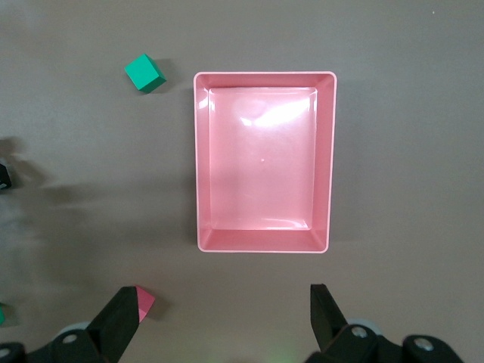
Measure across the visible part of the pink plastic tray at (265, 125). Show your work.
Physical size ~ 32.4 cm
Opposite edges: (265, 72), (265, 251)
Size in the image = 251 - 72 = 179 px
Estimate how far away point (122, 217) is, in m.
0.642
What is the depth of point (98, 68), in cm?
59.0
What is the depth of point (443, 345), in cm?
9.4
